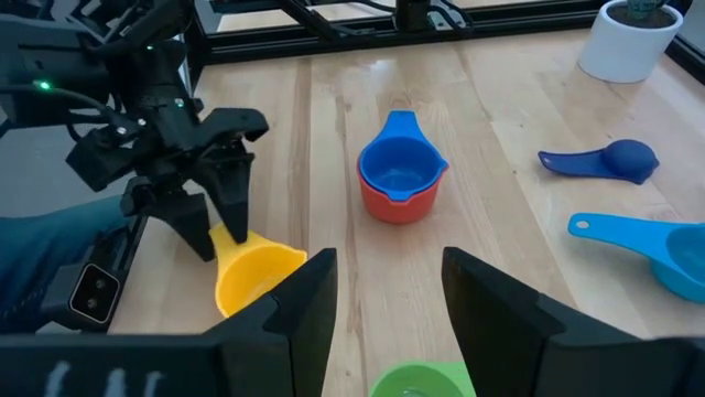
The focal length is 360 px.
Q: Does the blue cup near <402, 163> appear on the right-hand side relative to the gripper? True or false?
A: True
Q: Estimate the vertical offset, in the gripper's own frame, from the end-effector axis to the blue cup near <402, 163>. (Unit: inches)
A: Down: 1.7 in
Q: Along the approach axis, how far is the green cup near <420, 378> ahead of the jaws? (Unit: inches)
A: 3.8 in
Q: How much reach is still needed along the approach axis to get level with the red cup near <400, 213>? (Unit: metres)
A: 0.227 m
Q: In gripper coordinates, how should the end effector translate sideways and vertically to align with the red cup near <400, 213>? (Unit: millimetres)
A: Right: 35 mm; down: 79 mm
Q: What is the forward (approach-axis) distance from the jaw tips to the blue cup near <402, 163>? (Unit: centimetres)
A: 28.0 cm
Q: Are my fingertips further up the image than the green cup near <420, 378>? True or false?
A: True
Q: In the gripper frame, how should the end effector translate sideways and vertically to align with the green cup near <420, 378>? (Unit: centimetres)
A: Right: 3.7 cm; down: 15.1 cm
